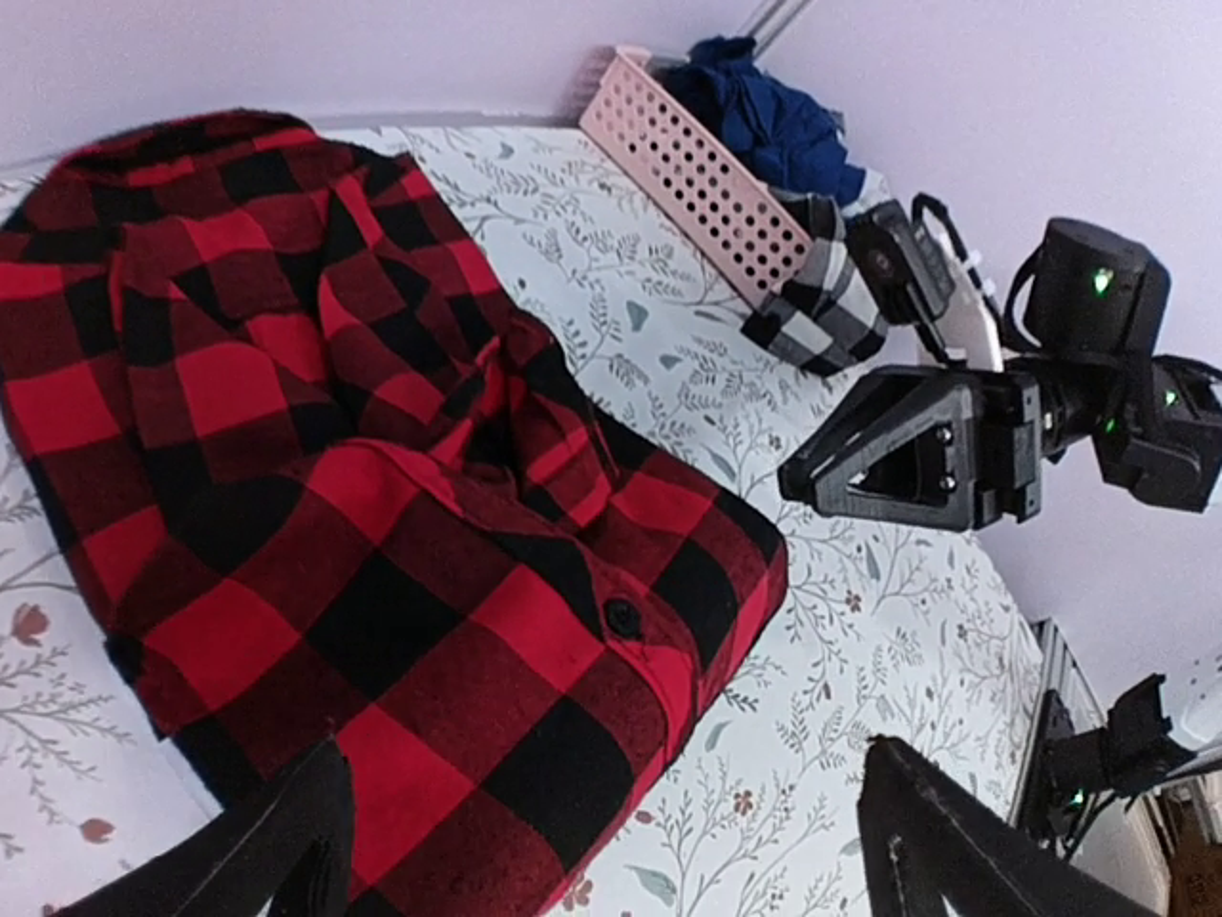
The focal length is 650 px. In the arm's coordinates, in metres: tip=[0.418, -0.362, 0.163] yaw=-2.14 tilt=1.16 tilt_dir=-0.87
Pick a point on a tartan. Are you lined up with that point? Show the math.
Tartan: at (346, 507)
Spot straight below the gripper: (436, 801)
Gap right in the picture ≈ -0.034 m
Gap up in the picture ≈ 0.085 m
Picture right, in the arm's axes = (cos(yaw), sin(yaw)) = (cos(-2.14), sin(-2.14)) = (-0.539, -0.842)
Picture up, in the arm's axes = (-sin(yaw), cos(yaw)) = (0.842, -0.539)
Move = gap right × picture right + gap up × picture up = -0.034 × (-0.539, -0.842) + 0.085 × (0.842, -0.539) = (0.090, -0.017) m
Target = tip + move = (0.418, -0.362) + (0.090, -0.017) = (0.508, -0.379) m
Distance to move = √(0.090² + (-0.017)²) = 0.092 m
Lined up (within 0.02 m)? 0.092 ≥ 0.02, so no
